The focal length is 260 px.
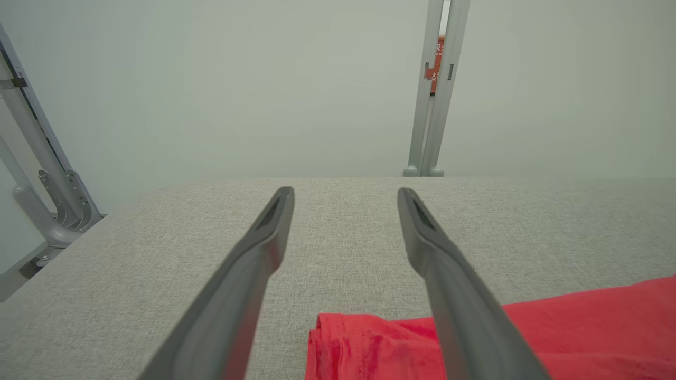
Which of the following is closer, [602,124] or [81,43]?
[81,43]

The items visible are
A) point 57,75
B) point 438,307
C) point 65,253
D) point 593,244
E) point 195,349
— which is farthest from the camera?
point 57,75

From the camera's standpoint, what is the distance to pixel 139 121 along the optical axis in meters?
0.655

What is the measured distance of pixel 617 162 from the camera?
2.218 ft

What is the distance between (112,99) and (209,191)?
512 millimetres

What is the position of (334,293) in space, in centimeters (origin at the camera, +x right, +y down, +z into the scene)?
(-0.3, 9.4, 21.4)

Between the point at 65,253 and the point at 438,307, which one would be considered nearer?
the point at 438,307

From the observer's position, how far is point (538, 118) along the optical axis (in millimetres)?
624

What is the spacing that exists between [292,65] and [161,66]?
1.027 feet

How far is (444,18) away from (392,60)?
0.436 ft

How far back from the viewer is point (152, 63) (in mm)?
585

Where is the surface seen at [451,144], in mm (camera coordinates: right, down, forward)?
(297, -96, 669)

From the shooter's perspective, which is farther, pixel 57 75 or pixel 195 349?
pixel 57 75

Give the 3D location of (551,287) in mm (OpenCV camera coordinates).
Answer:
(182, 91, 213)

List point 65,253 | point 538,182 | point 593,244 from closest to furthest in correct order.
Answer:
point 593,244, point 65,253, point 538,182

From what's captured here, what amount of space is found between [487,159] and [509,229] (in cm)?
47.4

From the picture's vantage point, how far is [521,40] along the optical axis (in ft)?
1.775

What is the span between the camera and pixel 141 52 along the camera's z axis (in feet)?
1.878

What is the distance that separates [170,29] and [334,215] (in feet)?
1.905

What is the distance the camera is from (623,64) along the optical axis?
55.2 centimetres

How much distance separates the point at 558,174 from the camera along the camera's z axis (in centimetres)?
69.9

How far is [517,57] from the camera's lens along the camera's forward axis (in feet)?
1.829

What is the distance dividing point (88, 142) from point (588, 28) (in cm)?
126.6
